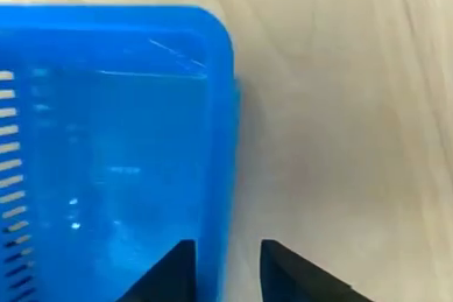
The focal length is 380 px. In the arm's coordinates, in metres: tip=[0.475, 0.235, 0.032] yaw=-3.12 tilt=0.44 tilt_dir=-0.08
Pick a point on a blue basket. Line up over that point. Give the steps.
Blue basket: at (43, 116)
Where the gripper would land: (263, 216)
Gap right in the image ~ -0.089 m
Gap up in the image ~ 0.033 m
Image right, in the arm's axes = (cos(yaw), sin(yaw)) = (cos(-3.12), sin(-3.12)) = (-1.000, -0.022)
Image up, in the arm's axes = (-sin(yaw), cos(yaw)) = (0.022, -1.000)
Move = gap right * image right + gap up * image up = -0.089 * (-1.000, -0.022) + 0.033 * (0.022, -1.000) = (0.090, -0.031) m
Target = tip + move = (0.475, 0.235) + (0.090, -0.031) = (0.565, 0.204) m
Length of the move = sqrt(0.090**2 + (-0.031)**2) = 0.095 m
Lined up to begin with (within 0.02 m)? 0.095 >= 0.02, so no
